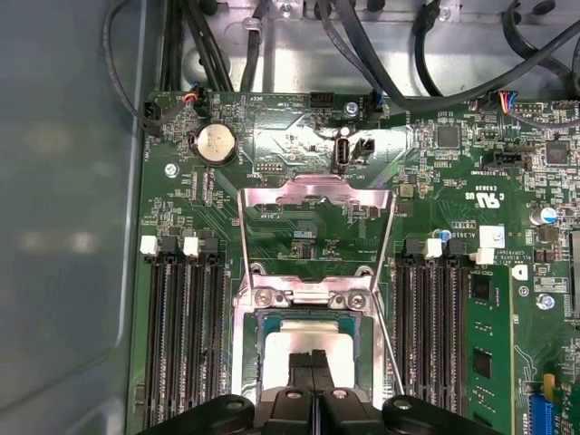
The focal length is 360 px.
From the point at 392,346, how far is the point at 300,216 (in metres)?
0.080

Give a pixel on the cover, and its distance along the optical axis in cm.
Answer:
(313, 192), 18.4 cm

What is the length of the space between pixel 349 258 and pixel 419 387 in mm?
72

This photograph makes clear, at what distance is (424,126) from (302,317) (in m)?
0.119

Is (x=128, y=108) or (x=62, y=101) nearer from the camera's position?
(x=62, y=101)

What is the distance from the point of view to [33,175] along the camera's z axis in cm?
11.5

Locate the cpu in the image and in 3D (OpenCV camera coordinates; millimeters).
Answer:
[304,348], at (8, 61, 172)

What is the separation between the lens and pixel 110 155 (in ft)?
0.538

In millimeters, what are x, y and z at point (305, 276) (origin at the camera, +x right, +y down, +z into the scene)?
(9, 28, 184)

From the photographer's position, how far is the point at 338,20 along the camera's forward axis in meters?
0.209

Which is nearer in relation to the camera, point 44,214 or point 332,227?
point 44,214

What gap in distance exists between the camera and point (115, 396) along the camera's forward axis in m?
0.172

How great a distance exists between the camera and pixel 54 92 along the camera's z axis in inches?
4.90

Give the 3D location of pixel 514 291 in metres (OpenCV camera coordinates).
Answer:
(0.116, 0.036, 0.183)

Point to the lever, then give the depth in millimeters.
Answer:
[389,344], 178 millimeters

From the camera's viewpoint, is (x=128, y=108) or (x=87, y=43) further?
(x=128, y=108)

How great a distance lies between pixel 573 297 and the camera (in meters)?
0.182

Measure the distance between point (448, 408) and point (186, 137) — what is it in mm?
191

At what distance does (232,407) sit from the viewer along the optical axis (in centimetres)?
9.9

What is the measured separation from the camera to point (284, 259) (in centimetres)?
18.5
